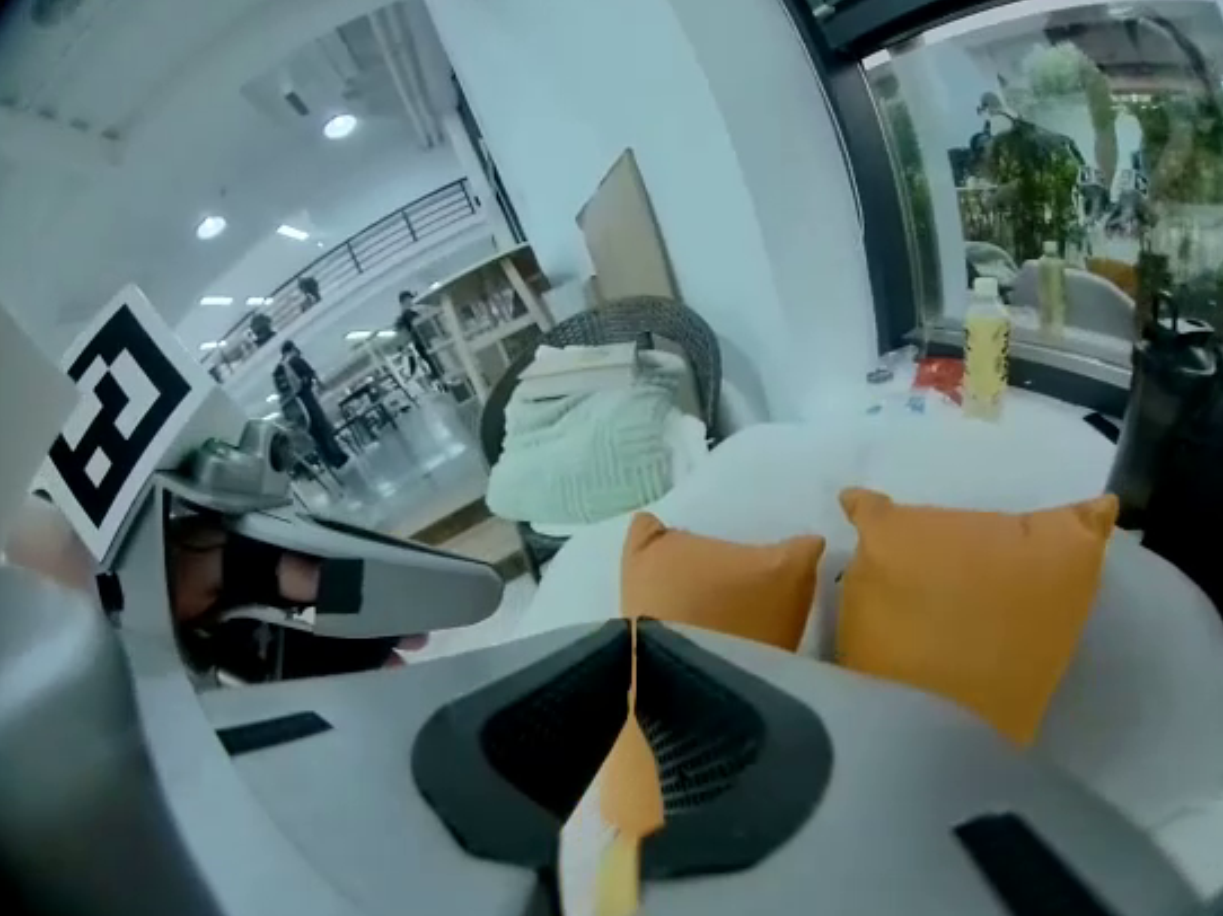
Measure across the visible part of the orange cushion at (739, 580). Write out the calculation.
Actual size ≈ 16.8 cm
Endpoints: (622, 556), (813, 595)
Size in the image = √((813 - 622)² + (595 - 556)²) = 195 px
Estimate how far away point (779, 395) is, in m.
0.637
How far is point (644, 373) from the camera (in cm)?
66.1
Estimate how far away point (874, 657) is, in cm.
17.9
